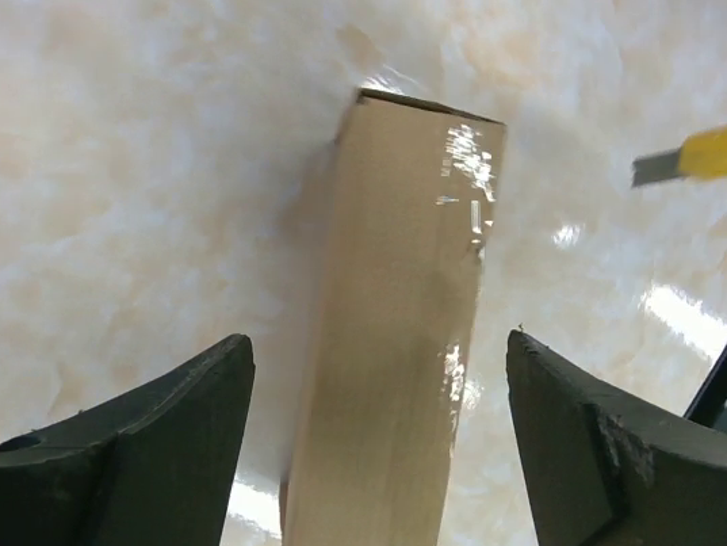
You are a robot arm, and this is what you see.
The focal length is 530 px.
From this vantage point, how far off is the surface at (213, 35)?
246 mm
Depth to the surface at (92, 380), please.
251 mm
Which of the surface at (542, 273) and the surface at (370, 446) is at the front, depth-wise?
the surface at (370, 446)
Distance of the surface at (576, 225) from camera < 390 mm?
yes
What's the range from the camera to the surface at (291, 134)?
257 mm
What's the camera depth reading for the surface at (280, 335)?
265 mm
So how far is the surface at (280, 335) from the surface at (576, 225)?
169 mm
